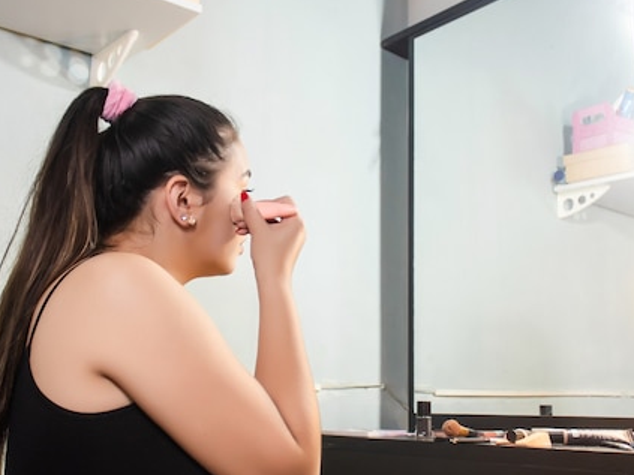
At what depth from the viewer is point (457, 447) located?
1.14 metres

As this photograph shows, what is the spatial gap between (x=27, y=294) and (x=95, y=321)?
13cm

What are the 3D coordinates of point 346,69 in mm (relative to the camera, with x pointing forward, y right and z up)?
(1811, 67, 373)

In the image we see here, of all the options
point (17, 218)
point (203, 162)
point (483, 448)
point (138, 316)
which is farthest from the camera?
point (17, 218)

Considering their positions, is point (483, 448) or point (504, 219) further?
point (504, 219)

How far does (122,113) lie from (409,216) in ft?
3.13

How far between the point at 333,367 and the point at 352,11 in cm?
81

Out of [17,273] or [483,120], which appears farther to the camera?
[483,120]

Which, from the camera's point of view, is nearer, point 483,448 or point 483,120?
point 483,448

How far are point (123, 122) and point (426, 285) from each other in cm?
94

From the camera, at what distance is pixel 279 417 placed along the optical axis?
734 mm

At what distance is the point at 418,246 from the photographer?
1.73 meters

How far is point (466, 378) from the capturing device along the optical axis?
5.16 ft

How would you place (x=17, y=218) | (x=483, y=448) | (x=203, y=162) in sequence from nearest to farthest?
(x=203, y=162) < (x=483, y=448) < (x=17, y=218)

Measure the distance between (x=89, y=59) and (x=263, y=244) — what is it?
0.70 meters

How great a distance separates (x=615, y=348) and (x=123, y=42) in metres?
0.94

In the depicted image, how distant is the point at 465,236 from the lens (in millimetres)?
1631

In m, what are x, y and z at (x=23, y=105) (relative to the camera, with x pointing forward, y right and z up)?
(1.33, -0.47, 0.21)

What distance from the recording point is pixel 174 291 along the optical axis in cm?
75

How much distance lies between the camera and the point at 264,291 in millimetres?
843

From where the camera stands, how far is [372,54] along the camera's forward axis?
1869 mm

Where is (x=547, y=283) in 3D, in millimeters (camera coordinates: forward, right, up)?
(1458, 417, -84)

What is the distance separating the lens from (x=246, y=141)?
5.27 feet
